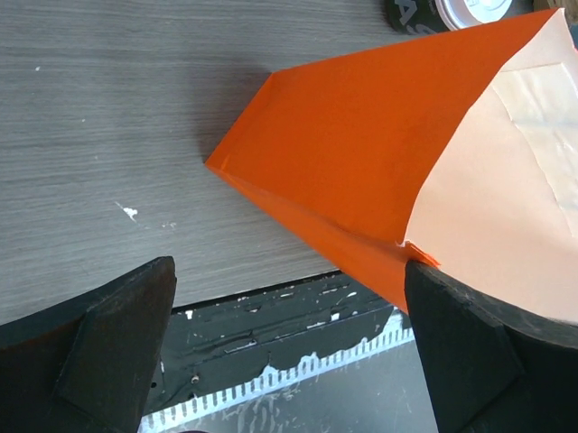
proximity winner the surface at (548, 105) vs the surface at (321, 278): The surface at (548, 105)
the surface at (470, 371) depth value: 3.7 in
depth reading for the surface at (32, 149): 11.9 in
